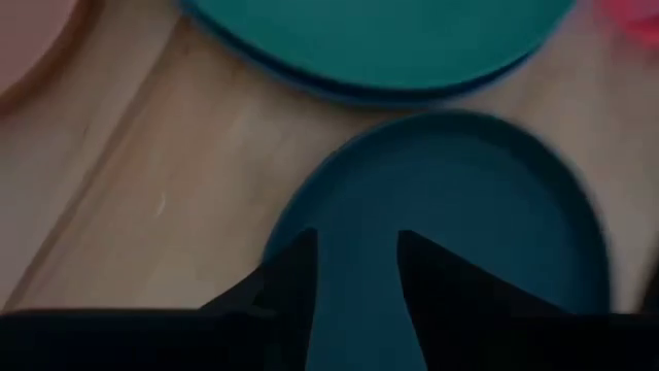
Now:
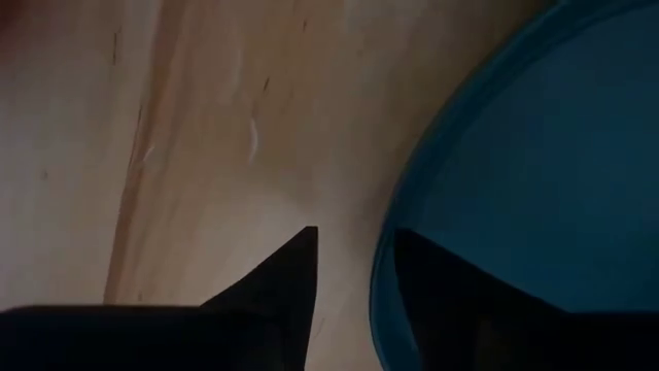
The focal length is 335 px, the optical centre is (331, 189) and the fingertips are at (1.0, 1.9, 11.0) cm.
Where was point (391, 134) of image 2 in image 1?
[258, 206]
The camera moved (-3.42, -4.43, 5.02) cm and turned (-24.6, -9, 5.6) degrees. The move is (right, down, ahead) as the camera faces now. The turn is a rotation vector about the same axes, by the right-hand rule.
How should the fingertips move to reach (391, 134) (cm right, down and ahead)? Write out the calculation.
In image 1: (258, 206)
Lens distortion: small
Corrected for the turn = (258, 206) rotated by (24.6, 9, -5.6) degrees = (304, 62)
Disparity in x = 304 - 391 = -87 px
Pixels from centre = 304 - 331 = -27 px
Depth = (focal length * move right - pixels from centre * move ahead) / disparity = (335 * (-3.42) - (-27) * 5.02) / (-87) = (-1145.7 - (-135.54)) / (-87) = -1010.16 / (-87) = 11.6 cm
Right of the camera = (x - centre x) * depth / focal length = (391 - 331) * 11.6 / 335 = 2.1 cm
Down from the camera = (y - centre y) * depth / focal length = (134 - 189) * 11.6 / 335 = -1.9 cm
Offset = (right, down, depth) - fingertips = (2.1, -1.9, 11.6) - (1.0, 1.9, 11.0) = (1.1, -3.8, 0.6) cm
Would closing now pinch that exact spot? no
